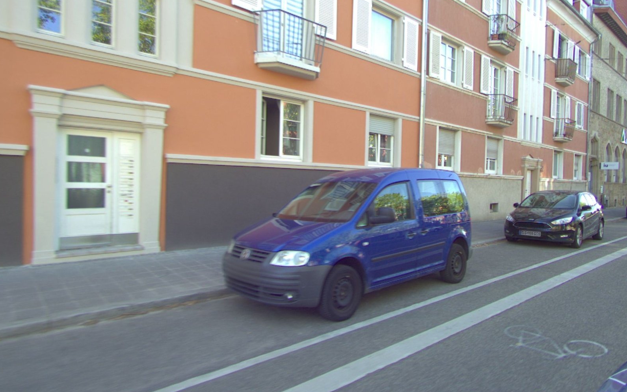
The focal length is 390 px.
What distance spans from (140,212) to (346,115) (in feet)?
19.2

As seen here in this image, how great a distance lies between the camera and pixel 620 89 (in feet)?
99.1

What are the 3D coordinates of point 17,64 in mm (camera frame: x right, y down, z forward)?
(-4564, -1952, 5911)

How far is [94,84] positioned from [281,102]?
13.7ft

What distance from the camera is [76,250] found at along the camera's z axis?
668 centimetres

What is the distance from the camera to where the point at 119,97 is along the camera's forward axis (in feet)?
22.2

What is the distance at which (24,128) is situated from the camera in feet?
19.7

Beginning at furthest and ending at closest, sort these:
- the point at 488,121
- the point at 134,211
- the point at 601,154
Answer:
the point at 601,154 → the point at 488,121 → the point at 134,211

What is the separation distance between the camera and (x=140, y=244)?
729cm

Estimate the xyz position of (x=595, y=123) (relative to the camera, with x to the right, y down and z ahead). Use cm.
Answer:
(1870, -468, 2614)

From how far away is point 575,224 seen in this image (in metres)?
9.99

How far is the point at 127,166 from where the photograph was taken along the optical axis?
7234mm

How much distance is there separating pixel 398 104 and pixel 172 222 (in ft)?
25.5

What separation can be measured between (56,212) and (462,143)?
13225 millimetres

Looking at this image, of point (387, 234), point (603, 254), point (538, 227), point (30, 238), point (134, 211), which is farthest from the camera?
point (538, 227)

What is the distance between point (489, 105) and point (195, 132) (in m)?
14.4

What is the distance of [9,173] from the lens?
19.3ft

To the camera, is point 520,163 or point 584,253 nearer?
point 584,253

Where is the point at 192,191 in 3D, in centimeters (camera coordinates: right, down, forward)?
(-243, -9, 782)

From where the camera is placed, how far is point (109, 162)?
7.05 metres

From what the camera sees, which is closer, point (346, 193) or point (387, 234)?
point (387, 234)

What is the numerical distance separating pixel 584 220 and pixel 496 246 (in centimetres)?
270

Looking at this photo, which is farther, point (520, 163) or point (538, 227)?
point (520, 163)
